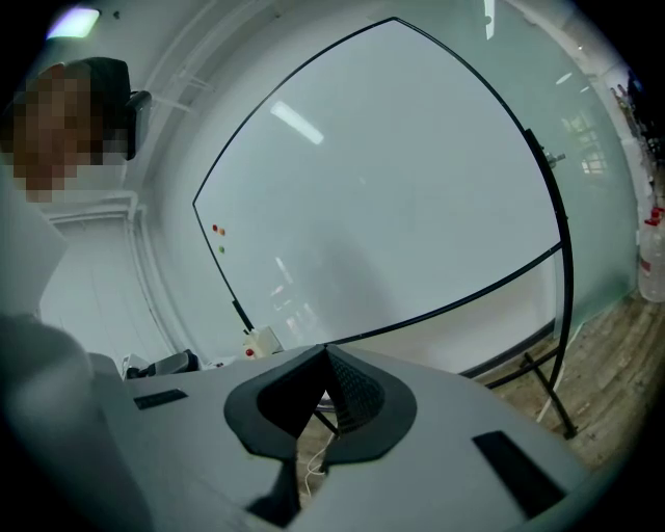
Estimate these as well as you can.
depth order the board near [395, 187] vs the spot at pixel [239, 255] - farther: the spot at pixel [239, 255]
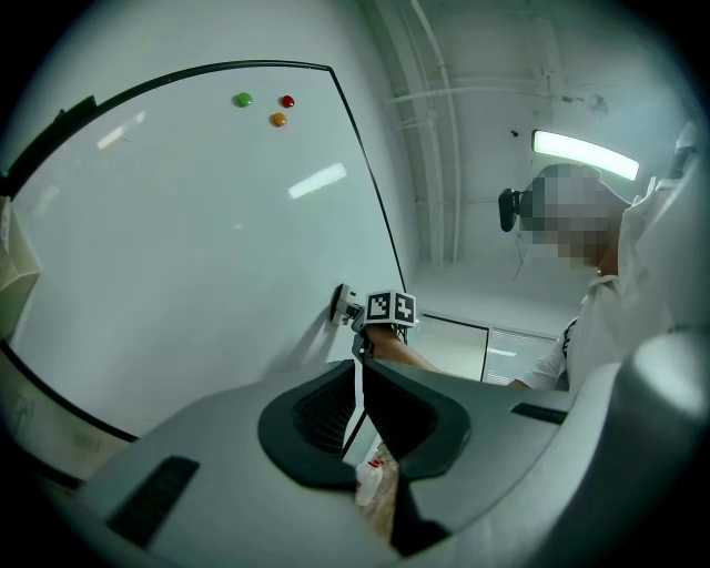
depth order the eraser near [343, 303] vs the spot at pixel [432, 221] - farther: the spot at pixel [432, 221]
